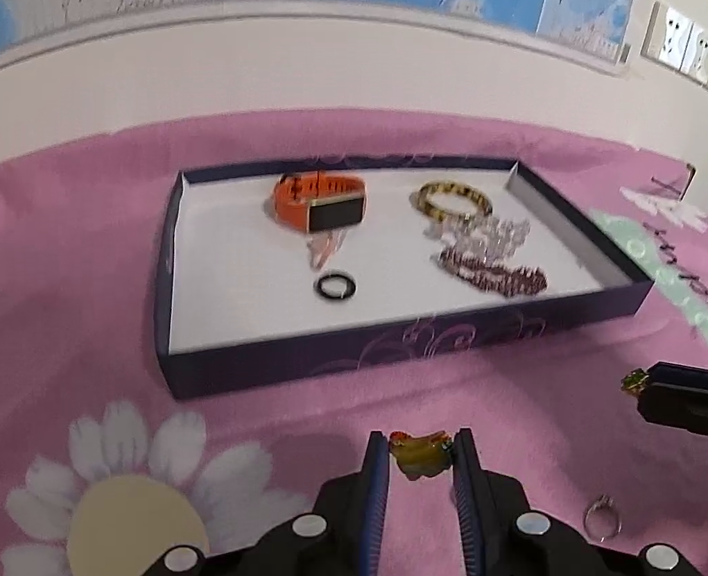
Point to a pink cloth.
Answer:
[34, 339]

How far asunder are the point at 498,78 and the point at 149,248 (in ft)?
1.260

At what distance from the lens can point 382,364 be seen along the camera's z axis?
20.5cm

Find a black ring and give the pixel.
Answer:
[333, 288]

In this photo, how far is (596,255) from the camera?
28.9 cm

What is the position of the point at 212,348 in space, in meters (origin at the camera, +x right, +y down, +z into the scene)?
(-0.058, 0.023, 0.167)

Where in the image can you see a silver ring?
[604,515]

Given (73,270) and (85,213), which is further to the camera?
(85,213)

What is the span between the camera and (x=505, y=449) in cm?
17.2

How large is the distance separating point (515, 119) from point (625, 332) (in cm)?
31.2

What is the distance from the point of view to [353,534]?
0.076 m

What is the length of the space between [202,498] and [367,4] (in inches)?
15.81

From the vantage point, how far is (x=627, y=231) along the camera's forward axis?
1.117 ft

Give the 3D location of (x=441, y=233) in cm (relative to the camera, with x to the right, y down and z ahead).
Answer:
(6.2, -4.0, 30.2)

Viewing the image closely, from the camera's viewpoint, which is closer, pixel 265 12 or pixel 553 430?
pixel 553 430

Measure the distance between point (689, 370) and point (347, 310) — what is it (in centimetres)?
17.8

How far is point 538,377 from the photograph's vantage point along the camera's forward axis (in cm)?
20.7

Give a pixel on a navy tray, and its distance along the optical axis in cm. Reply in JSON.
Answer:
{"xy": [387, 352], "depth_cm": 19.9}

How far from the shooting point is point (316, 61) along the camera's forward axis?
1.201 feet

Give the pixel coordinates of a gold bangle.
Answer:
[453,200]

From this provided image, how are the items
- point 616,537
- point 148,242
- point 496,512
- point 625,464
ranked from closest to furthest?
point 496,512, point 616,537, point 625,464, point 148,242

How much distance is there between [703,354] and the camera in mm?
229

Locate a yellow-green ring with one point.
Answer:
(419,456)
